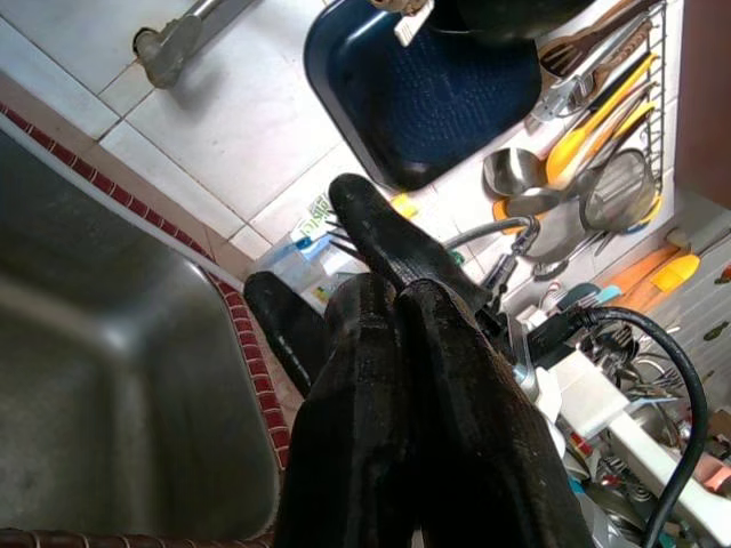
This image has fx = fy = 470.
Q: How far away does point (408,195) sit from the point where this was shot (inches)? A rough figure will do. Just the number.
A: 27
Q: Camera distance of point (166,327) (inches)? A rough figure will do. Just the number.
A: 19
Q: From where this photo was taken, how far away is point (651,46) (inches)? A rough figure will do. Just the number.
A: 26
